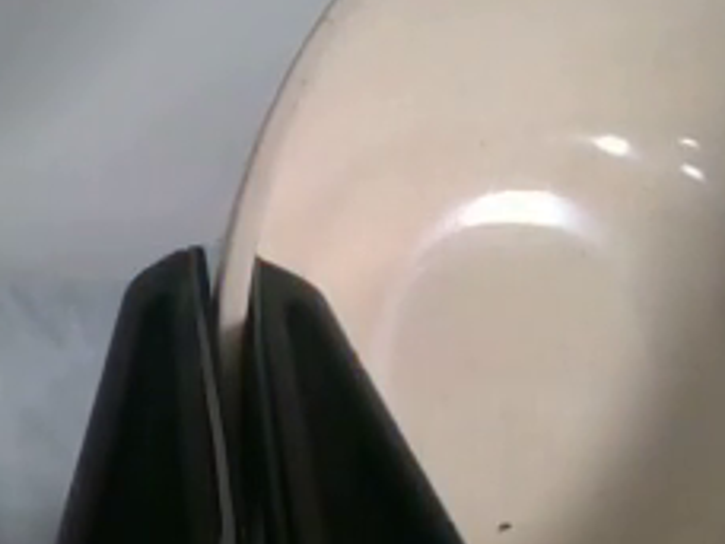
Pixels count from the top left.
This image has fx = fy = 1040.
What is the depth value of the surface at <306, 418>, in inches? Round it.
4in.

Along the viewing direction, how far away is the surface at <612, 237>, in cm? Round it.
The depth is 17cm.

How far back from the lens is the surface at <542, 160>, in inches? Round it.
It's roughly 7in from the lens.

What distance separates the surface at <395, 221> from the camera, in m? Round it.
Depth: 0.16m.

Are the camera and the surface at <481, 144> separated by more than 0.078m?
Yes.

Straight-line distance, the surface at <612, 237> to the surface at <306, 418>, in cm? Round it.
I'd say 9cm.

